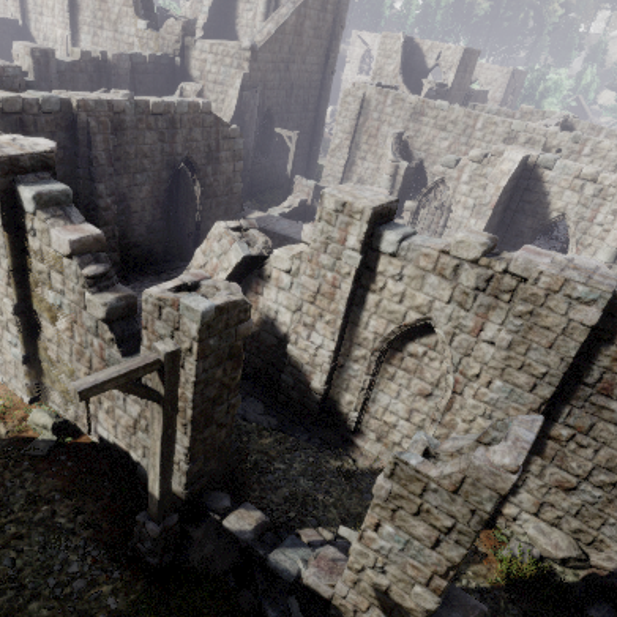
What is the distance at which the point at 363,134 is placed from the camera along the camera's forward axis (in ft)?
99.2

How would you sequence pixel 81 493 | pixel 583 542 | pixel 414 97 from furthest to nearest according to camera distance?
pixel 414 97, pixel 583 542, pixel 81 493

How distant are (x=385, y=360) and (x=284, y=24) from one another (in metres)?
25.6

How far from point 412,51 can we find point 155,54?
2517 cm

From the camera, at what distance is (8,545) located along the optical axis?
842cm

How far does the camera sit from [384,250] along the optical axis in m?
11.5

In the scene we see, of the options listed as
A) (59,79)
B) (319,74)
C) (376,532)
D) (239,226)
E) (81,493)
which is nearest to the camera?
(376,532)

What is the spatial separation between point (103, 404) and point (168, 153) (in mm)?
11717

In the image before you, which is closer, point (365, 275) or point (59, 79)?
point (365, 275)

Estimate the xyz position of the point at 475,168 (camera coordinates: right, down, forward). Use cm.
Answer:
(726, -601, 2390)

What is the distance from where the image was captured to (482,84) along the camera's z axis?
5488 centimetres

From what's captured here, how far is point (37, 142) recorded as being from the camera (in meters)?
10.5

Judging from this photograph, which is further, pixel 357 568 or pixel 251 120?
pixel 251 120

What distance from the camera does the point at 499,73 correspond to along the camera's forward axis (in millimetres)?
53816

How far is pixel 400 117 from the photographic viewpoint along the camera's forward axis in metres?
29.0

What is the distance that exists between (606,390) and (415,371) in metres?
3.84

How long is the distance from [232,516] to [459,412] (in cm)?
558

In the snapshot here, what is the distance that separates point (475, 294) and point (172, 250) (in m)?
14.0

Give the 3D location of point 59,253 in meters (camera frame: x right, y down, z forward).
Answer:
(-4.83, -1.03, 9.57)

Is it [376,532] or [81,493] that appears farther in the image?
[81,493]

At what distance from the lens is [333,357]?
41.7ft

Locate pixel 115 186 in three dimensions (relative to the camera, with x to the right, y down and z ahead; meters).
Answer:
(-6.77, -4.16, 17.78)

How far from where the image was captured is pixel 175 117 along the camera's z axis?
747 inches
